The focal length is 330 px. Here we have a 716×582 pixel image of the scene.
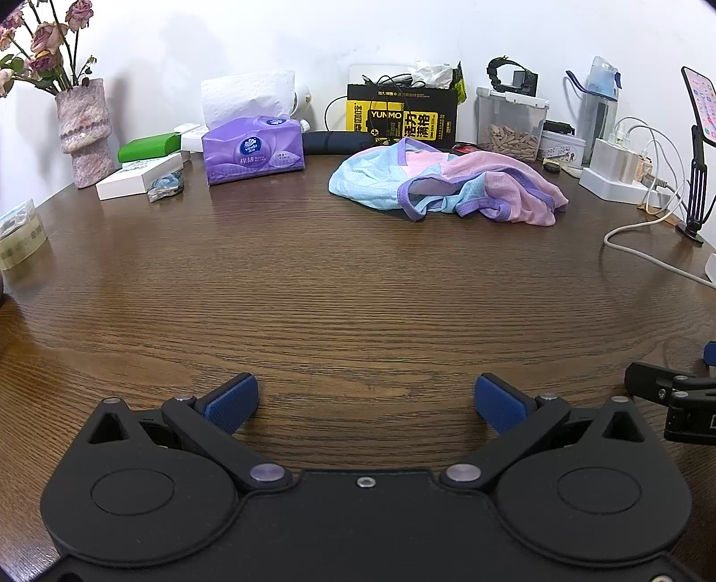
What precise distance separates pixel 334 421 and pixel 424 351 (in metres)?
0.06

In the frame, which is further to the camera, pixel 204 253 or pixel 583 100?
pixel 583 100

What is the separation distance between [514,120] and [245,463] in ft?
1.95

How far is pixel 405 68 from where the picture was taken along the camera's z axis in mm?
498

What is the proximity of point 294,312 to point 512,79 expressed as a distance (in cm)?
57.6

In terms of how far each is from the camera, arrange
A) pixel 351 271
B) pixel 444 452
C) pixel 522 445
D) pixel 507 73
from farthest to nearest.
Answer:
1. pixel 507 73
2. pixel 351 271
3. pixel 444 452
4. pixel 522 445

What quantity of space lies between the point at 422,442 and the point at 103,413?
120mm

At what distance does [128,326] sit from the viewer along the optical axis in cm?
17.9

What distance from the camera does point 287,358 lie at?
167 mm

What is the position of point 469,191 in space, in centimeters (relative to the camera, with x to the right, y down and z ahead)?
(9.5, -9.9, 29.3)

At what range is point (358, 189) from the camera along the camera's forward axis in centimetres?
31.9

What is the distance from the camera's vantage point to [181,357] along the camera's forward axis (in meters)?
0.16

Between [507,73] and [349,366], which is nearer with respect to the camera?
[349,366]

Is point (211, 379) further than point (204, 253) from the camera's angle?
No

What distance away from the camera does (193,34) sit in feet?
1.45

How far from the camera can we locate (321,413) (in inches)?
5.57

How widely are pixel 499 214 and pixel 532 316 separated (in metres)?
0.14

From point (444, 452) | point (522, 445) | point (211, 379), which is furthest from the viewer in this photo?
point (211, 379)

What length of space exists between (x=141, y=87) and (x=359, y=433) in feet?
2.63

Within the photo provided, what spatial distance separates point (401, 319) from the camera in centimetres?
19.2

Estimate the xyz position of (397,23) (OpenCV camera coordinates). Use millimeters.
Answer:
(54, -494, 453)

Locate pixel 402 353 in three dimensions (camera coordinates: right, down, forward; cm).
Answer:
(1.8, 2.9, 17.2)

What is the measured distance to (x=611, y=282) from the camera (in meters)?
0.23
